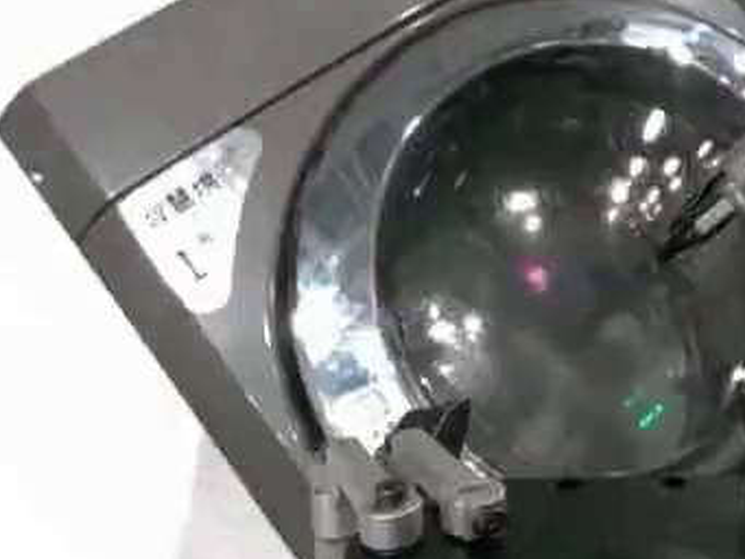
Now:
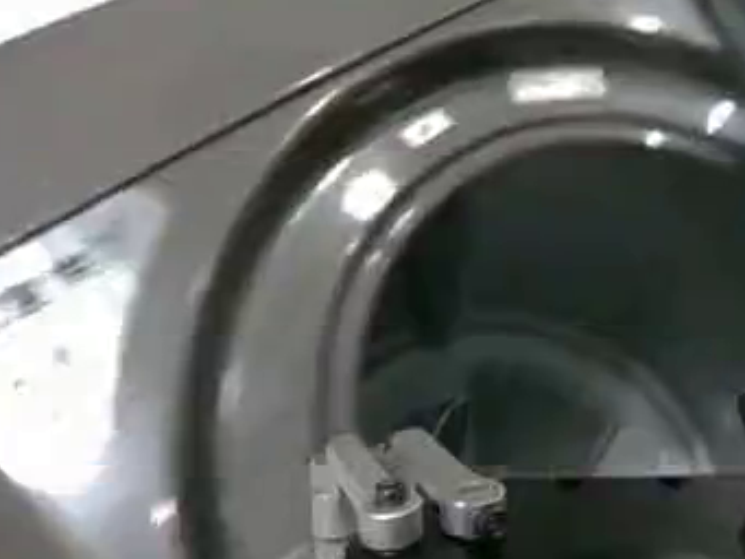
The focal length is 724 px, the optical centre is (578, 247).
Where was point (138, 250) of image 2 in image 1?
[247, 169]
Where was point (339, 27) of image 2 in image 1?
out of view
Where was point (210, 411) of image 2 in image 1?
[293, 282]
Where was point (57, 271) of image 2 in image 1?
[200, 182]
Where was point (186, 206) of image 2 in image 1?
[275, 140]
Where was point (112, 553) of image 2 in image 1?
[240, 359]
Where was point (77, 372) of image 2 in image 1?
[213, 248]
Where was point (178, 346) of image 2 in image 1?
[274, 236]
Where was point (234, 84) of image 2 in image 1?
[308, 46]
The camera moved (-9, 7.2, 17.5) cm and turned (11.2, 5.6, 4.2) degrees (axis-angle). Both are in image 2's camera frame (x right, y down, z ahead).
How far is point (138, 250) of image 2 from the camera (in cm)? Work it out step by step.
In image 1: (247, 169)
Lens distortion: small
Corrected for the turn = (247, 169) rotated by (-11.2, -5.6, -4.2) degrees = (157, 339)
Disparity in y = 339 − 250 = 89 px
Pixels from centre = 339 − 247 = 92 px
Depth = (focal length × move down − pixels from centre × move ahead) / disparity = (724 × 7.2 − 92 × 17.5) / 89 = (5212.8 − 1610) / 89 = 3602.8 / 89 = 40.5 cm
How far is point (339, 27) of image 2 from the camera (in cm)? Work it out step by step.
In image 1: out of view, so can't triangulate
Depth by eye ≈ 50.7 cm
